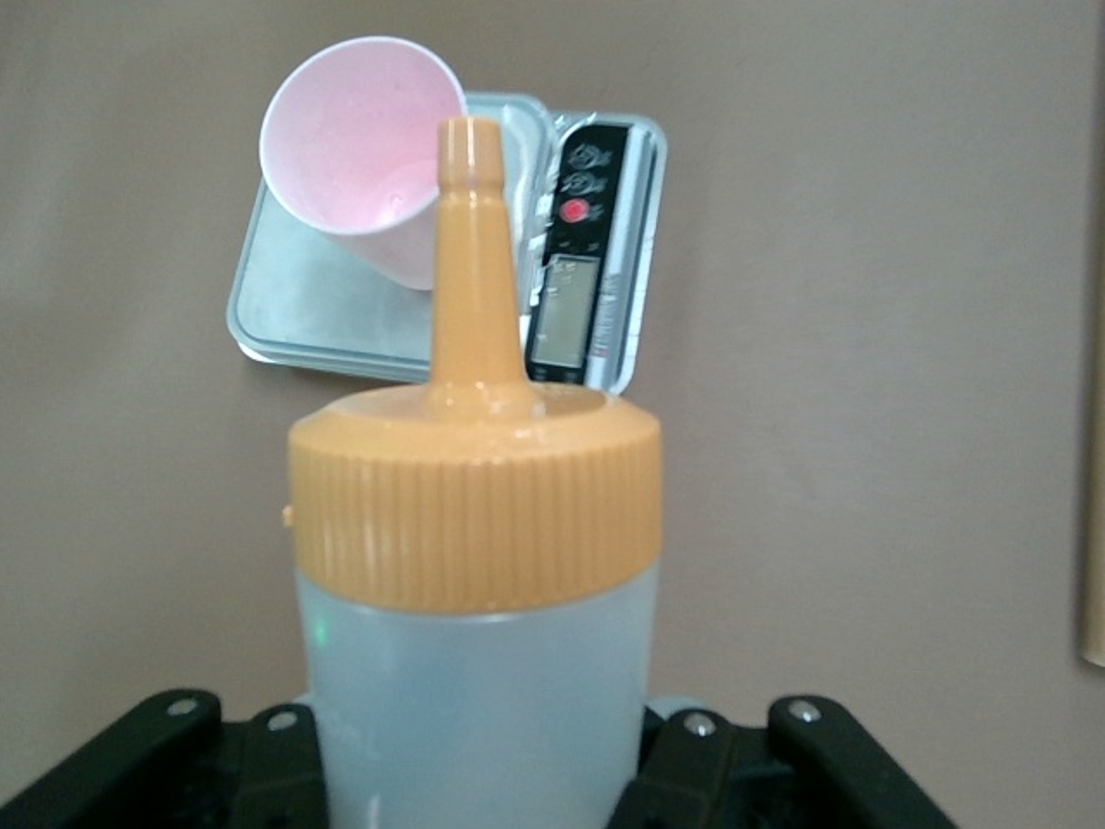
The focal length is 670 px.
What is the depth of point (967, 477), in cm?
29.3
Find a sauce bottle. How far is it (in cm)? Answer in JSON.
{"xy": [475, 586], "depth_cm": 7.3}
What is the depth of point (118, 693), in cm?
33.7
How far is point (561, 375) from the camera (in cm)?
30.9
